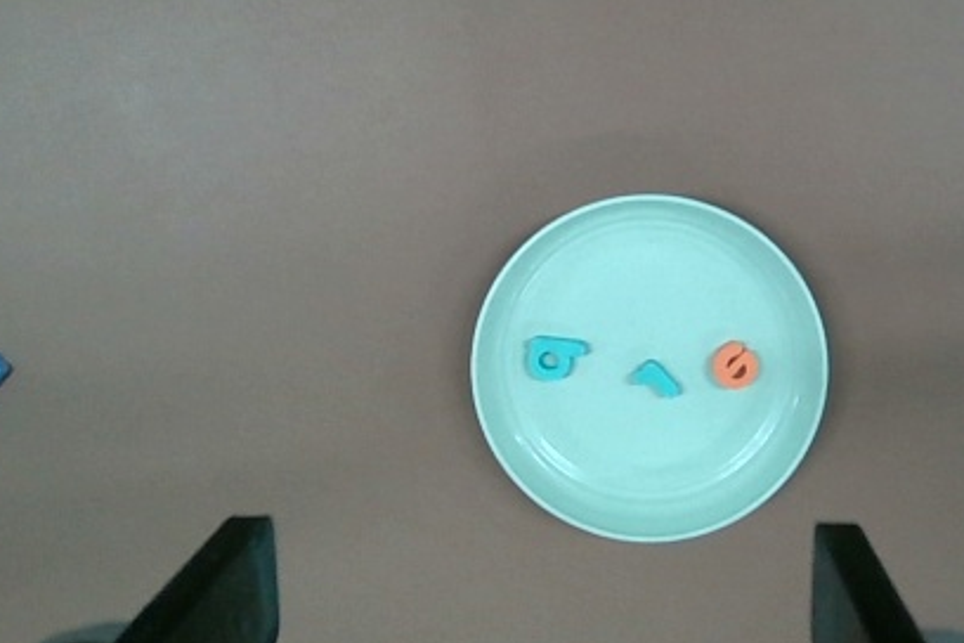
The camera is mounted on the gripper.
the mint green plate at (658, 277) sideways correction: 4.0 cm right
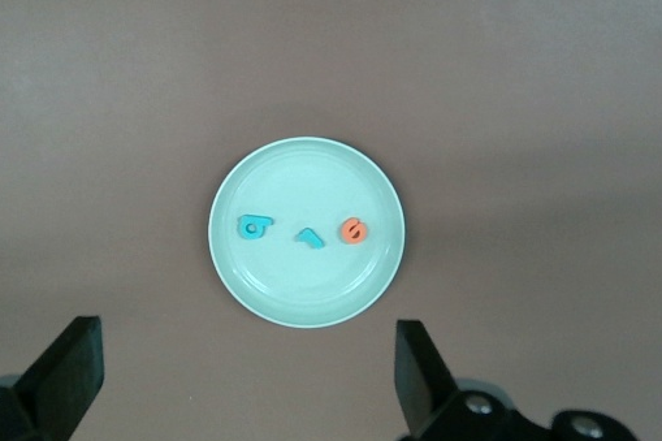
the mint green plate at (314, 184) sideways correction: 4.3 cm right
